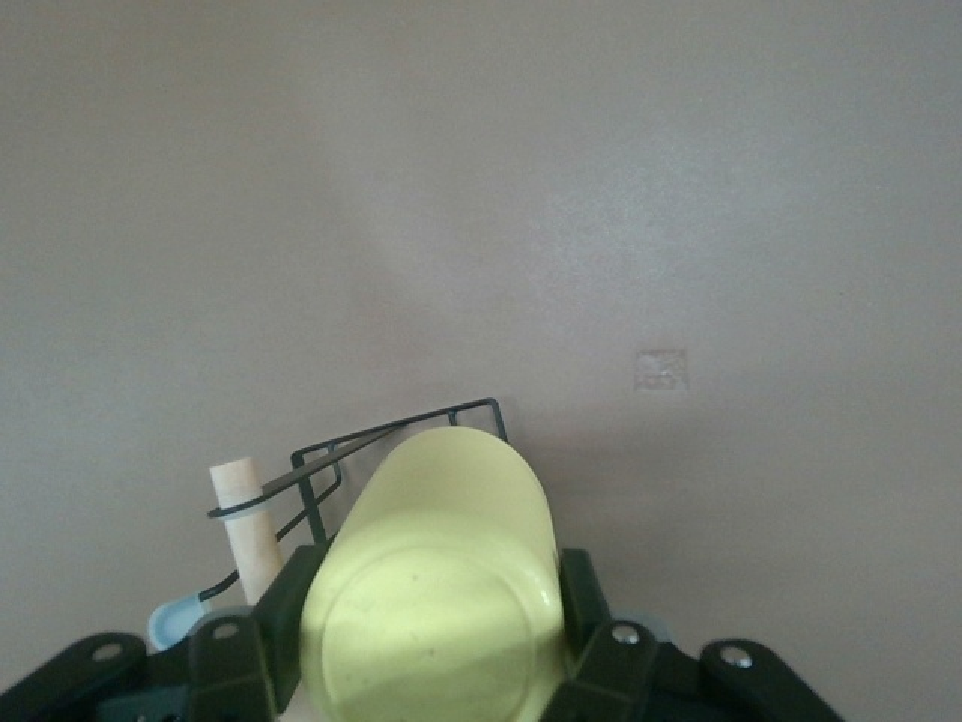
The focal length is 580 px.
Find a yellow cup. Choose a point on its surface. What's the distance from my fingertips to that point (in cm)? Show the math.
Where the fingertips would meet: pixel (446, 575), depth ~ 16.4 cm
Yellow cup: pixel (432, 620), depth ~ 11.5 cm
Ahead = object depth - fingertip depth = 11.5 - 16.4 = -4.9 cm
Right of the fingertips ~ 0.0 cm
Down from the fingertips ~ -0.9 cm
Total distance = sqrt(ahead**2 + right**2 + down**2) = sqrt((-4.9)**2 + 0.0**2 + (-0.9)**2) = 5.0 cm
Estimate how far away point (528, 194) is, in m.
0.337
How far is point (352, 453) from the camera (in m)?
0.358
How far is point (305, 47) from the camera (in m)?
0.353
